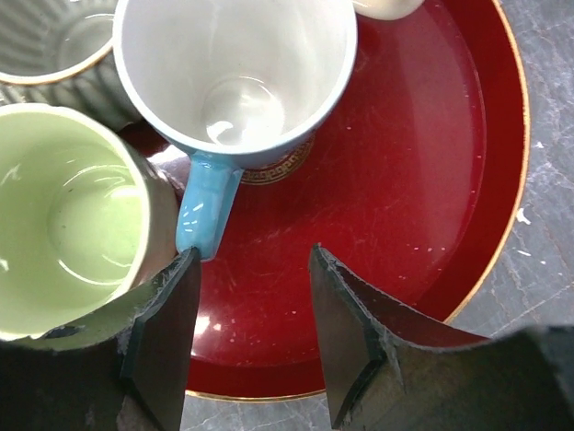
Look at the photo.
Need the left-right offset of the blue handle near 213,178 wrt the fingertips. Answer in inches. That's 0.6 in to the left.
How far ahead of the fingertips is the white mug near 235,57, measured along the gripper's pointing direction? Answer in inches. 3.8 in.
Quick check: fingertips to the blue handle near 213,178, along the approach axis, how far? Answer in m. Still 0.018 m.
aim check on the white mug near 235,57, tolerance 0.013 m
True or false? False
